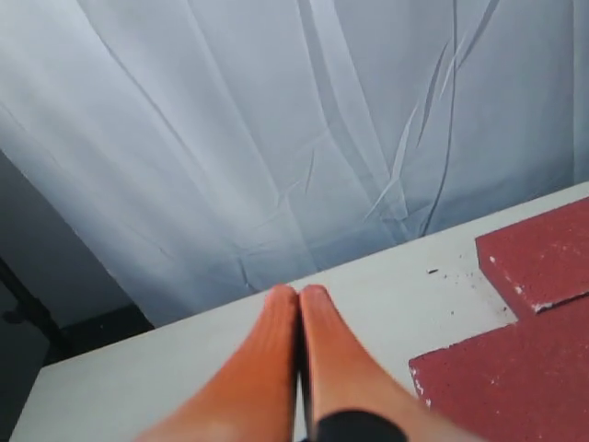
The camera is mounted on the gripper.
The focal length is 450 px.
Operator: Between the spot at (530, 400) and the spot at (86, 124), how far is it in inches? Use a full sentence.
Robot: The estimated distance from the spot at (530, 400) to the spot at (86, 124) is 21.5 inches.
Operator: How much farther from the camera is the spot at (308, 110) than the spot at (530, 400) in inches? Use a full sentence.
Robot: The depth of the spot at (308, 110) exceeds that of the spot at (530, 400) by 8.4 inches.
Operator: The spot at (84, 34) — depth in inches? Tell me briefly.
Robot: The spot at (84, 34) sits 19.7 inches from the camera.
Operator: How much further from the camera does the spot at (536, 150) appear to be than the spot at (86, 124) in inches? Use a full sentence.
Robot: The spot at (536, 150) is more remote from the camera than the spot at (86, 124) by 3.9 inches.
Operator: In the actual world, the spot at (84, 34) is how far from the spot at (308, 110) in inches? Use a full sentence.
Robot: A straight line from the spot at (84, 34) to the spot at (308, 110) would be 10.6 inches long.
